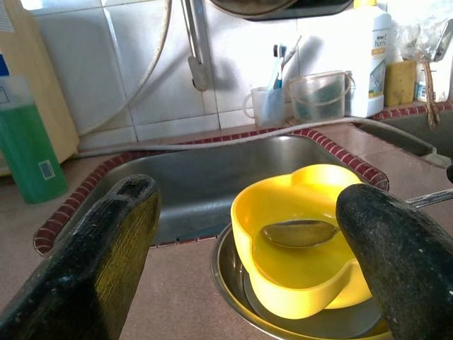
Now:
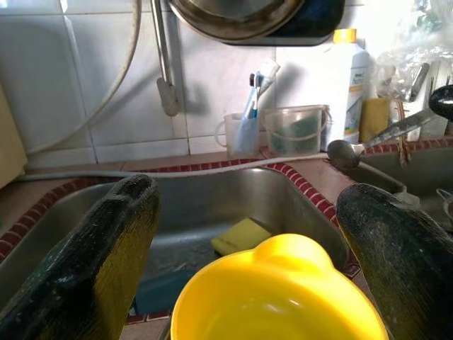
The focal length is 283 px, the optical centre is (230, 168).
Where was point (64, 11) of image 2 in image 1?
[104, 4]
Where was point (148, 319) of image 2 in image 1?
[199, 239]
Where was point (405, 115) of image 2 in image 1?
[432, 76]
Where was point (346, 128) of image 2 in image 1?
[370, 91]
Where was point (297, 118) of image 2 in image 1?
[321, 84]
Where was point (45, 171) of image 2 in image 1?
[95, 149]
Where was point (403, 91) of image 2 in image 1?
[428, 49]
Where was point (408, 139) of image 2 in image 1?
[436, 99]
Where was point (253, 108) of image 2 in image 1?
[277, 78]
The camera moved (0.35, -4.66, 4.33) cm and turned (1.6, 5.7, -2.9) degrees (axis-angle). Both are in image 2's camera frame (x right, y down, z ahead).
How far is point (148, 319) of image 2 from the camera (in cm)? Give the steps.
Match in image 1: (199, 239)
Lens distortion: small
With the camera's turn undone = (199, 239) rotated by (-1.6, -5.7, 2.9) degrees = (166, 246)
Shift in y = 246 - 319 = -73 px
Pixels from centre = 246 - 168 = 78 px
Depth = (focal length × move down - pixels from centre × move ahead) / shift = (283 × (-4.66) - 78 × 4.33) / (-73) = (-1318.78 - 337.74) / (-73) = -1656.52 / (-73) = 22.7 cm
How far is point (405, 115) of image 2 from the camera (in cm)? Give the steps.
Match in image 1: (432, 76)
Lens distortion: small
With the camera's turn undone = (432, 76) rotated by (-1.6, -5.7, 2.9) degrees = (395, 99)
Shift in y = 99 - 115 = -16 px
Pixels from centre = 99 - 168 = -69 px
Depth = (focal length × move down - pixels from centre × move ahead) / shift = (283 × (-4.66) - (-69) × 4.33) / (-16) = (-1318.78 - (-298.77)) / (-16) = -1020.01 / (-16) = 63.8 cm
